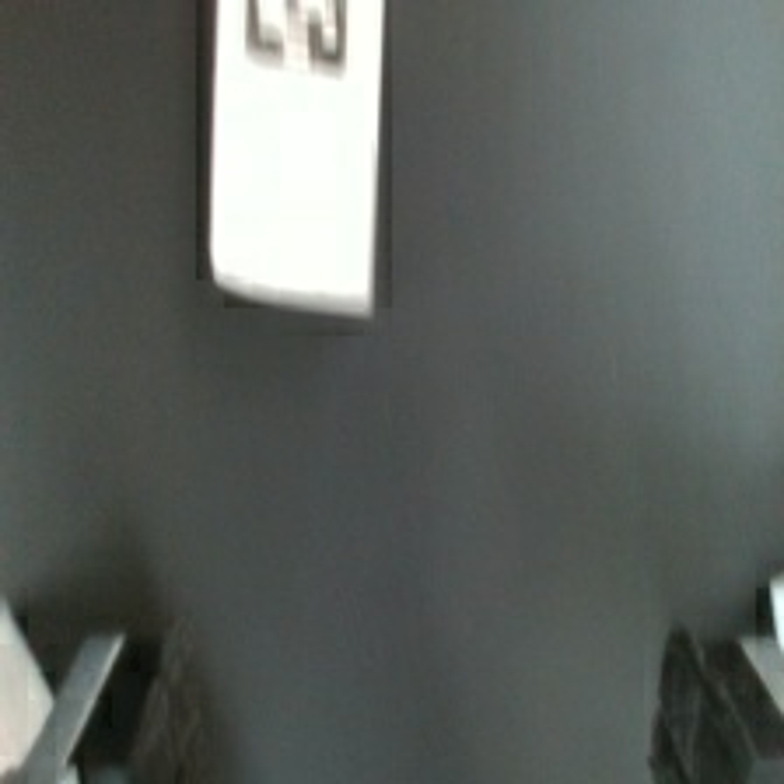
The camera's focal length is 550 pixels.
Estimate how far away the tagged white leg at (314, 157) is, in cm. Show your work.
Actual size: about 3.3 cm
Edges: (208, 154), (379, 159)
Size in the image = sqrt((379 - 208)^2 + (159 - 154)^2) = 171 px
Depth = focal length * actual size / size in the image = 550 * 3.3 / 171 = 10.6 cm
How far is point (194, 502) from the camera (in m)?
0.139
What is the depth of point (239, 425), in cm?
13.9
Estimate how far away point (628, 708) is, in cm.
13.9
